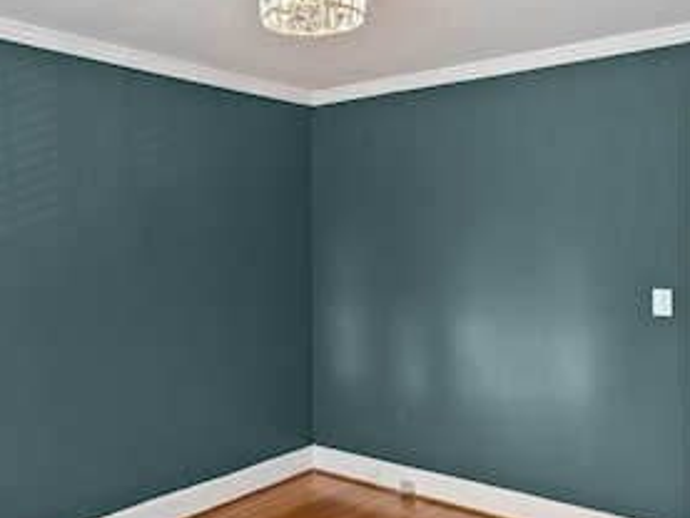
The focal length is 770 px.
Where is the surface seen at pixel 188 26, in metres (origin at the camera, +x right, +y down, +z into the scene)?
(-0.75, -1.11, 3.58)

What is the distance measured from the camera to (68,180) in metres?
3.72

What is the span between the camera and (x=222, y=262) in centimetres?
459

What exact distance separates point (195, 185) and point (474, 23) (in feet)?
5.93

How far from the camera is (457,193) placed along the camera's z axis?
15.2ft

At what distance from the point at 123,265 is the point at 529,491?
2573 mm

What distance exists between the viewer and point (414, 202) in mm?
4792

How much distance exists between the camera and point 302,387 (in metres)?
5.22

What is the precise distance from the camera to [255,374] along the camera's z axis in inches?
190

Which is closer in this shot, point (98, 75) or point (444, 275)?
point (98, 75)

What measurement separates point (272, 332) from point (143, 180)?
1.40 meters

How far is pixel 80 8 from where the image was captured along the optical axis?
329 centimetres

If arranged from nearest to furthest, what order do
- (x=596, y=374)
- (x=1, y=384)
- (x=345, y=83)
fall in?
(x=1, y=384) < (x=596, y=374) < (x=345, y=83)

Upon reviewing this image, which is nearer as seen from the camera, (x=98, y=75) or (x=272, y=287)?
(x=98, y=75)

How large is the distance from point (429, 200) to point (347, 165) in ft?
2.18

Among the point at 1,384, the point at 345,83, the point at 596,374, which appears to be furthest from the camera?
the point at 345,83

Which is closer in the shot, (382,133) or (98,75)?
(98,75)

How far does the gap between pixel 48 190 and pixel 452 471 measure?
283 centimetres

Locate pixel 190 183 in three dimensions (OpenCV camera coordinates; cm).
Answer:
(-90, -44, 438)

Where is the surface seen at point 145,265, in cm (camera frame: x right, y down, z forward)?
(-110, 3, 413)

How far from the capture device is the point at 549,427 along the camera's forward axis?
170 inches

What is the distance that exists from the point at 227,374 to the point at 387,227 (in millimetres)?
1362

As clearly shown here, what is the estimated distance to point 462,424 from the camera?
15.3 feet
